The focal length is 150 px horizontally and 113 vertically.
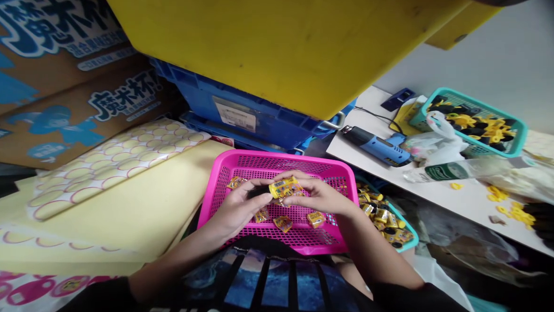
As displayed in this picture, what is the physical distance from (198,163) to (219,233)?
0.250m

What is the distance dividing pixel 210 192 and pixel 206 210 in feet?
0.140

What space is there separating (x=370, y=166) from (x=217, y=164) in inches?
20.19

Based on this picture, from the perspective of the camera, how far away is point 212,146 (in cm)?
43.8

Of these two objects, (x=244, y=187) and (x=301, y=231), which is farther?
(x=301, y=231)

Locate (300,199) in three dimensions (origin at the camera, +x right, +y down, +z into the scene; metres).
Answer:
(0.035, 0.090, 0.234)

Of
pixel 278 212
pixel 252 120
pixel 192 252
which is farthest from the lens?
pixel 278 212

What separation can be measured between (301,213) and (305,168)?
0.168m

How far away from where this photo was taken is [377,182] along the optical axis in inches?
27.02

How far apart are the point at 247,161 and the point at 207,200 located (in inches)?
5.87

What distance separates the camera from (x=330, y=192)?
9.65 inches

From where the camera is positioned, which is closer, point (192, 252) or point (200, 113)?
point (192, 252)

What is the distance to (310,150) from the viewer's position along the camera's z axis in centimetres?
80.0

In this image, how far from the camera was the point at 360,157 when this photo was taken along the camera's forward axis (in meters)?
0.546

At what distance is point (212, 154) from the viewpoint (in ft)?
1.363

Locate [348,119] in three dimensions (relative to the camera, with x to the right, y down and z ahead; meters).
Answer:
(0.304, -0.205, 0.657)

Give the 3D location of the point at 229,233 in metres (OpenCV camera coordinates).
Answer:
(-0.071, 0.150, 0.215)

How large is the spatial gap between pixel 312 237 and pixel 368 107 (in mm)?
710

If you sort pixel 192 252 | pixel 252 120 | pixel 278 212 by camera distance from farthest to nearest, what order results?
pixel 278 212, pixel 252 120, pixel 192 252

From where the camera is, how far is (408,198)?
72.9 cm

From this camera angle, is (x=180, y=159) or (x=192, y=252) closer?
(x=192, y=252)

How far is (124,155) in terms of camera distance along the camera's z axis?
37.1 cm

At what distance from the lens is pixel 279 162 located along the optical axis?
0.396m
